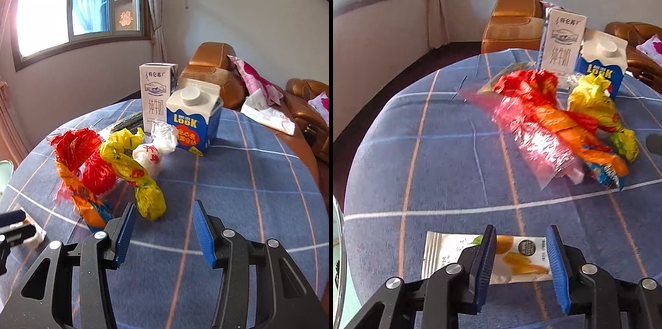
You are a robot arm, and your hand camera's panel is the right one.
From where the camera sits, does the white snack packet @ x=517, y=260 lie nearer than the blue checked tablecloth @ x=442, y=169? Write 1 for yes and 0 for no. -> 1
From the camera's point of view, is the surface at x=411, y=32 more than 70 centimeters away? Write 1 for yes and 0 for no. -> 1
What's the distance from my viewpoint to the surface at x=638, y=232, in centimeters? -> The depth is 13.9 centimeters.
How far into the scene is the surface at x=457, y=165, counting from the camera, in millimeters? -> Estimated at 185 millimeters.
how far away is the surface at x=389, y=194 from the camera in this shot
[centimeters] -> That's 15.6 centimeters.
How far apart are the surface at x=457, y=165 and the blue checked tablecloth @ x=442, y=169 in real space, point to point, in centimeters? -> Roughly 1.5 centimeters.
